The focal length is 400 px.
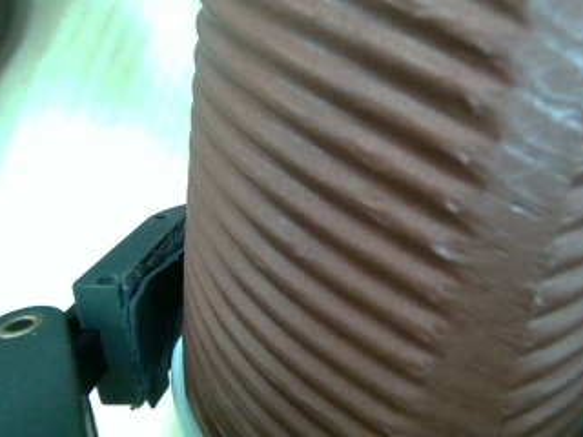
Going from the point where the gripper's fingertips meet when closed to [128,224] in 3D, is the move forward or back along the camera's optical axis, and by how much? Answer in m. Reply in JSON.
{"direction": "forward", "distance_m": 0.023}

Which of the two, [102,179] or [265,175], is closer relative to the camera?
[265,175]

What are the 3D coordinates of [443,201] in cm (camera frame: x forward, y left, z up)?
(3.9, -1.5, 0.2)

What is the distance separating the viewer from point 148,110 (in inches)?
5.74

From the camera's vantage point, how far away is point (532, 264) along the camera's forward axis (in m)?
0.039

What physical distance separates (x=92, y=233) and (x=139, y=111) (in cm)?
4.6

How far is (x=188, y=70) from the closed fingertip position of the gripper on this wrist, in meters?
0.094

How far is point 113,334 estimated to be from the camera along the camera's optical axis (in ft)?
0.234

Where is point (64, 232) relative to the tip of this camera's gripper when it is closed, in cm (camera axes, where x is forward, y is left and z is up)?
(2.0, 9.1, 0.3)

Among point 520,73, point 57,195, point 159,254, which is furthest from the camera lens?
point 57,195

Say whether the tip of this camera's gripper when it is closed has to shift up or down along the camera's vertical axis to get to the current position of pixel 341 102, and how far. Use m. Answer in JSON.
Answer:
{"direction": "up", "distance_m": 0.020}

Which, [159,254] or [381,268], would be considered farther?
[159,254]

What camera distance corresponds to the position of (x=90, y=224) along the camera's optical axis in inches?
5.26

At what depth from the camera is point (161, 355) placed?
80mm

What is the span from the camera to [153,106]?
0.147 meters

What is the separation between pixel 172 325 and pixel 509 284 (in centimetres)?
6.5

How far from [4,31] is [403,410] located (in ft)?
0.549

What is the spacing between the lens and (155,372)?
0.257ft

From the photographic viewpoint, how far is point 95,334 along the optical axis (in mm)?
71

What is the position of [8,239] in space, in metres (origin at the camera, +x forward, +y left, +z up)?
(0.129, 0.087, -0.006)

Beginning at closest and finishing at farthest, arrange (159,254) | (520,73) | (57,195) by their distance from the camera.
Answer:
(520,73), (159,254), (57,195)

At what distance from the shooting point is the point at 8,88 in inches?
5.49

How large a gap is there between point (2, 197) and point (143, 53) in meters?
0.068

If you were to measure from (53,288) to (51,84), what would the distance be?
70 millimetres

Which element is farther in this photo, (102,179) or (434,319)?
(102,179)

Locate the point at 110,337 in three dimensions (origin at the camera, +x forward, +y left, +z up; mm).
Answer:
(72, 31, -21)
